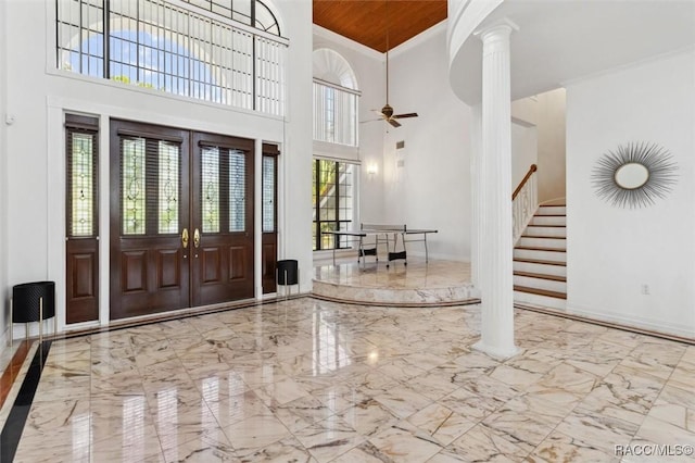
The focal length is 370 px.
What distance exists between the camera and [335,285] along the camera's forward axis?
5.87 meters

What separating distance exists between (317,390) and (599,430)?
1826 millimetres

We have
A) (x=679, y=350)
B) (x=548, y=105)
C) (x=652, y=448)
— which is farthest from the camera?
(x=548, y=105)

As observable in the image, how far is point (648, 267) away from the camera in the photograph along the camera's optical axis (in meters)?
4.18

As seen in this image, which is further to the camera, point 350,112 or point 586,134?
point 350,112

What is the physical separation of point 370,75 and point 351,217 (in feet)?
13.2

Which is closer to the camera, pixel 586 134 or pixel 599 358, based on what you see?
pixel 599 358

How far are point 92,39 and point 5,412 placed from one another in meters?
4.12

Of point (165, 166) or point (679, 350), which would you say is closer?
point (679, 350)

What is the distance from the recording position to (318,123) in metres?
9.41

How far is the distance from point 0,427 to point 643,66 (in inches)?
258

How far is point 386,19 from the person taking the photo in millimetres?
8594

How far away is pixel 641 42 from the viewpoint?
370cm

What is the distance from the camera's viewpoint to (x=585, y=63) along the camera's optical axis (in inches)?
166

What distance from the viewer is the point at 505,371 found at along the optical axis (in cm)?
311

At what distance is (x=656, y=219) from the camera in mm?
4102

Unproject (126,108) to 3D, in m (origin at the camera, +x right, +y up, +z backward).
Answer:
(-2.66, 1.48, -4.44)

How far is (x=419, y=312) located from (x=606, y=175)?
112 inches

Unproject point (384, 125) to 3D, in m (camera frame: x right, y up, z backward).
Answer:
(1.07, 3.03, -10.55)

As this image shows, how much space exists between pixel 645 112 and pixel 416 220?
19.0 ft

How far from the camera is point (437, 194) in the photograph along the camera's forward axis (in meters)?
9.10

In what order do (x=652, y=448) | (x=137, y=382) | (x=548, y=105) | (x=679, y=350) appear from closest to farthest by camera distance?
1. (x=652, y=448)
2. (x=137, y=382)
3. (x=679, y=350)
4. (x=548, y=105)

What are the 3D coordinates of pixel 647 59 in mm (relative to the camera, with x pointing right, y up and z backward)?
(3326, 1907, -4090)
